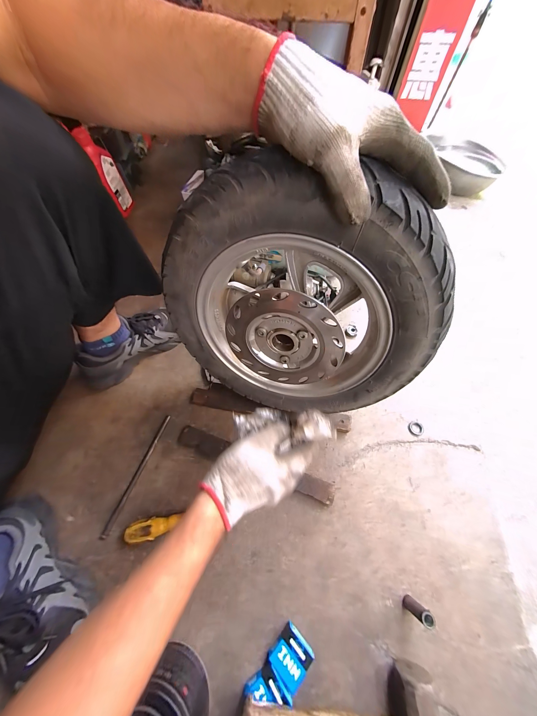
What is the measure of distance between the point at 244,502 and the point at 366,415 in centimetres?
36.3

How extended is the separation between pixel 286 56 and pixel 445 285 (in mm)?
222

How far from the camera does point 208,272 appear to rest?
0.288 metres

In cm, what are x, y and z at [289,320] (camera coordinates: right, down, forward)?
(2.6, -4.8, 29.3)

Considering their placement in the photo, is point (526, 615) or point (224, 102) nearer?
point (224, 102)

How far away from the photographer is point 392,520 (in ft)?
1.360

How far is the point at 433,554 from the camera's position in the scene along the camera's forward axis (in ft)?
1.289

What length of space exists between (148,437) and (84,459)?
13.4cm

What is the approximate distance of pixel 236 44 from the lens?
16.1 centimetres

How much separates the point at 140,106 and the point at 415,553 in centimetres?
69.6

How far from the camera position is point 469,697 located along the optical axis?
0.324m

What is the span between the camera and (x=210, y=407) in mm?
521

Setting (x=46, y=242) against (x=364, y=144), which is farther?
(x=46, y=242)

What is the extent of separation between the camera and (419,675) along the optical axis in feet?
1.026

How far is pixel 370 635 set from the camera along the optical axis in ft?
1.159

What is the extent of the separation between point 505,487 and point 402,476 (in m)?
0.204

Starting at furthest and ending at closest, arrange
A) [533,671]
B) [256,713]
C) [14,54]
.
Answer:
1. [533,671]
2. [256,713]
3. [14,54]

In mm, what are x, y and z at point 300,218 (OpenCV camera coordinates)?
(31, -132, 216)

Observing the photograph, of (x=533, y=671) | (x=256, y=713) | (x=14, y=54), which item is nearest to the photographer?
(x=14, y=54)

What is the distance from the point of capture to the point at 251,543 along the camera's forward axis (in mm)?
408

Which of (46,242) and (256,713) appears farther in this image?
(256,713)

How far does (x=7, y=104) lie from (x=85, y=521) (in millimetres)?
580

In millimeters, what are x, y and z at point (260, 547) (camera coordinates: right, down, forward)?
(-14, 336, 406)
